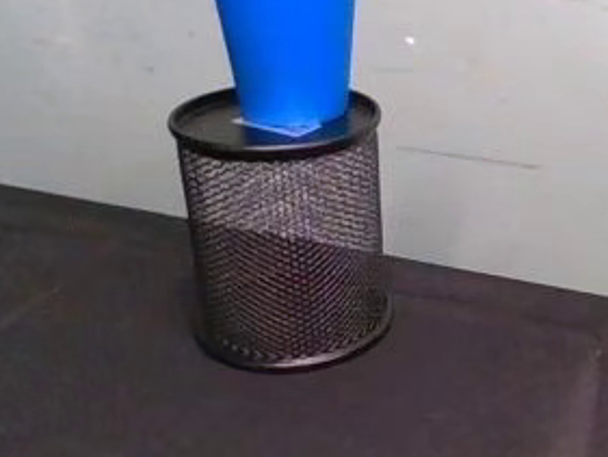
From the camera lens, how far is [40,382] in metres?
0.366

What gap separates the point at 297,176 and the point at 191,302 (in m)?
0.120

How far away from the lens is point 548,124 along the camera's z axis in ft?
2.124

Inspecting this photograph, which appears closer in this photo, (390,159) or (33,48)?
(390,159)

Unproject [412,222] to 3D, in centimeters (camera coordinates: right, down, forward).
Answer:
(9.6, -0.6, 75.3)

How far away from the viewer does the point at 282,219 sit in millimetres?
329

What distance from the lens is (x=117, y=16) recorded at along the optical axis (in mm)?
825

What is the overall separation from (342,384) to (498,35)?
0.382m

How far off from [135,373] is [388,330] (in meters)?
0.109

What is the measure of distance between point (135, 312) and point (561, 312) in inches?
7.80

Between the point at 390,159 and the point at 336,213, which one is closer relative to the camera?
the point at 336,213

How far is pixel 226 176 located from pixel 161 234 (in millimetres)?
166

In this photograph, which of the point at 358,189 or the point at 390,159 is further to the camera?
the point at 390,159

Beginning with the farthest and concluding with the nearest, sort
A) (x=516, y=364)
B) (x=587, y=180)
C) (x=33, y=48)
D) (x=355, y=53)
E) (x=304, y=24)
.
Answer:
(x=33, y=48), (x=355, y=53), (x=587, y=180), (x=516, y=364), (x=304, y=24)

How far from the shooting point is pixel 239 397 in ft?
1.132

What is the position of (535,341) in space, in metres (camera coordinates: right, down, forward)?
(0.101, 0.049, 0.363)

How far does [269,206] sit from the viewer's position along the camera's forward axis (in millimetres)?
326

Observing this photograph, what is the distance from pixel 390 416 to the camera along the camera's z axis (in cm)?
32.6

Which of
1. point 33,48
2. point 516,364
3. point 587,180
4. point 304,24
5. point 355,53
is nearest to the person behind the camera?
point 304,24

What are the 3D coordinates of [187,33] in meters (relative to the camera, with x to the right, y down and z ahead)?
(-0.099, -0.170, 0.792)

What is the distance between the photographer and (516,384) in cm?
33.7

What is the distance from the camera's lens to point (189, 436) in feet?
1.070

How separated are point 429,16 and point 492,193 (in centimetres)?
15.0
